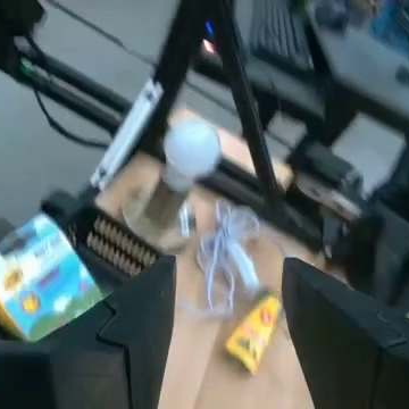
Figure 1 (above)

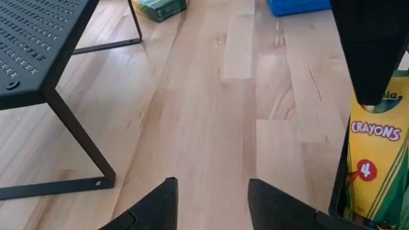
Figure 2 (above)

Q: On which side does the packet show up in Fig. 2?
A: right
